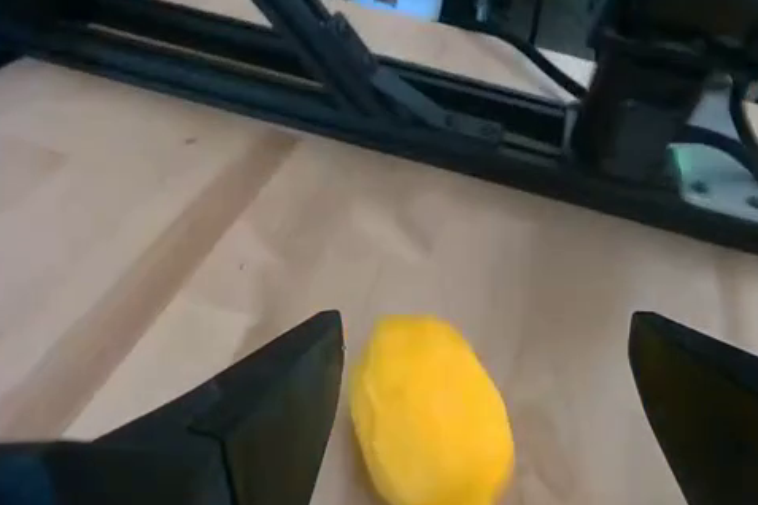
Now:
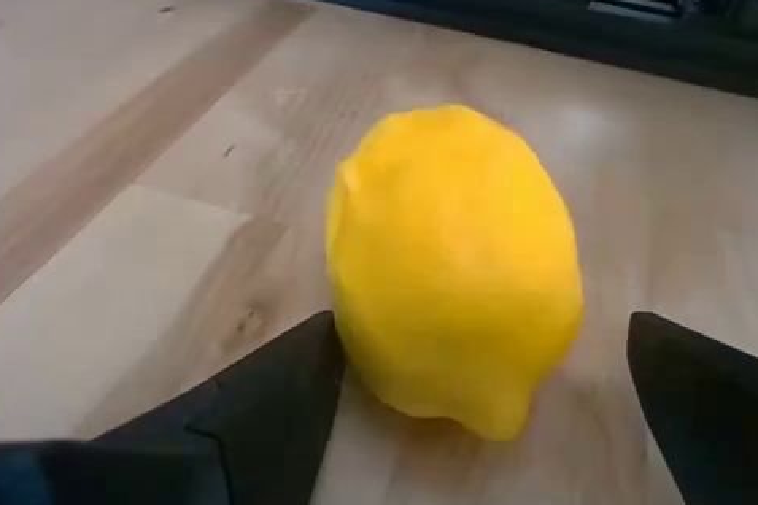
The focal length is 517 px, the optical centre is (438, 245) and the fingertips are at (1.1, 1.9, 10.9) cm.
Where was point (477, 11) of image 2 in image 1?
[420, 149]
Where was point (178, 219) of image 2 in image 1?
[212, 321]
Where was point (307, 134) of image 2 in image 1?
[297, 251]
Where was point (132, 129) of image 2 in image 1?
[174, 250]
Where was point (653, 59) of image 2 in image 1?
[545, 190]
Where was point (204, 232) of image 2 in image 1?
[229, 330]
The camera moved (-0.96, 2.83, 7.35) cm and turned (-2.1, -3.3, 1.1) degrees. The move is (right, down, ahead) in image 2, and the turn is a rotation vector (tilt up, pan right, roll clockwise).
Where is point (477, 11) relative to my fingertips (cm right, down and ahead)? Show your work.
In image 1: (420, 149)
Lens distortion: small
Corrected for the turn = (420, 149) rotated by (2.1, 3.3, -1.1) degrees = (448, 129)
Parallax in y = 129 - 11 = 118 px
Pixels from centre = 129 - 245 = -116 px
Depth = (focal length × move down - pixels from centre × move ahead) / parallax = (517 × 2.83 - (-116) × 7.35) / 118 = (1463.11 - (-852.6)) / 118 = 2315.71 / 118 = 19.6 cm
Right of the camera = (x - centre x) × depth / focal length = (477 - 438) × 19.6 / 517 = 1.5 cm
Down from the camera = (y - centre y) × depth / focal length = (11 - 245) × 19.6 / 517 = -8.9 cm
Offset = (right, down, depth) - fingertips = (1.5, -8.9, 19.6) - (1.1, 1.9, 10.9) = (0.4, -10.8, 8.7) cm
Between the fingers? no
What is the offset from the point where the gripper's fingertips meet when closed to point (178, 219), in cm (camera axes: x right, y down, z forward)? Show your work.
In image 1: (212, 321)
Lens distortion: small
Corrected for the turn = (212, 321) rotated by (2.1, 3.3, -1.1) degrees = (249, 304)
Parallax in y = 304 - 219 = 85 px
Pixels from centre = 304 - 245 = 59 px
Depth = (focal length × move down - pixels from centre × move ahead) / parallax = (517 × 2.83 - 59 × 7.35) / 85 = (1463.11 - 433.65) / 85 = 1029.46 / 85 = 12.1 cm
Right of the camera = (x - centre x) × depth / focal length = (178 - 438) × 12.1 / 517 = -6.1 cm
Down from the camera = (y - centre y) × depth / focal length = (219 - 245) × 12.1 / 517 = -0.6 cm
Offset = (right, down, depth) - fingertips = (-6.1, -0.6, 12.1) - (1.1, 1.9, 10.9) = (-7.2, -2.5, 1.2) cm
Between the fingers? no
